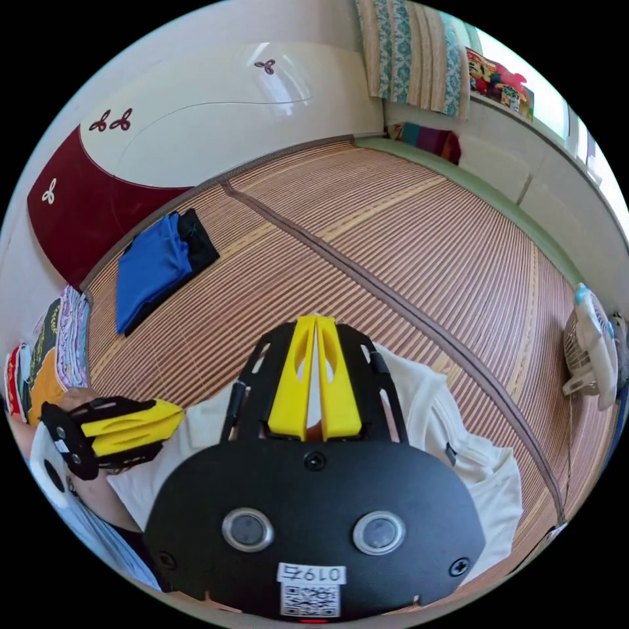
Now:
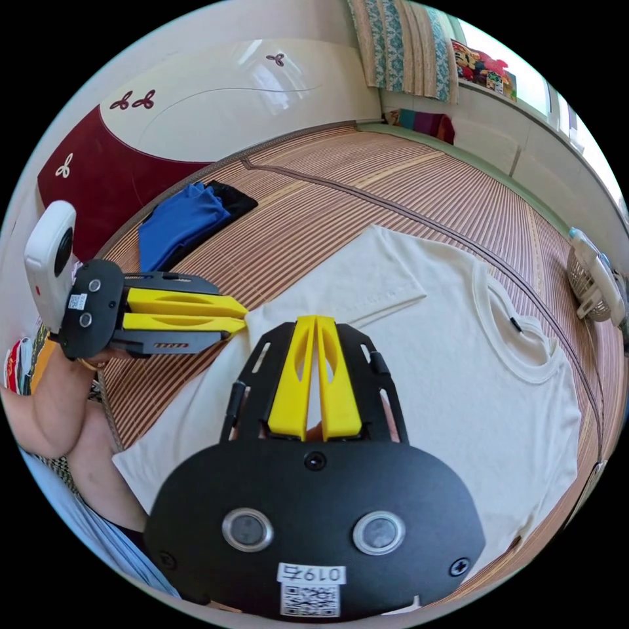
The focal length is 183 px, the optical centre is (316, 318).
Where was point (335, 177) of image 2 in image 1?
[308, 219]
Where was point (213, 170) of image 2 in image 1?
[191, 196]
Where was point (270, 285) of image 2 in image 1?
[211, 378]
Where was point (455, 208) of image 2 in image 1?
[439, 271]
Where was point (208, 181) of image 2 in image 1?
[185, 209]
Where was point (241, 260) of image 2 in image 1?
[192, 337]
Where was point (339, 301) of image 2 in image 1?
hidden
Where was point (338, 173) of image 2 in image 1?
[313, 212]
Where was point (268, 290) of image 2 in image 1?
[210, 382]
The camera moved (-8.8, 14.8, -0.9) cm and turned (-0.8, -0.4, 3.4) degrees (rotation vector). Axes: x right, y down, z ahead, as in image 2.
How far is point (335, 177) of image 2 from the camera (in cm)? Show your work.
In image 1: (308, 219)
Lens distortion: too large to triangulate
Depth by eye ≈ 42.3 cm
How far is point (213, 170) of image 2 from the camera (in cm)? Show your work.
In image 1: (191, 196)
Lens distortion: too large to triangulate
Depth by eye ≈ 52.5 cm
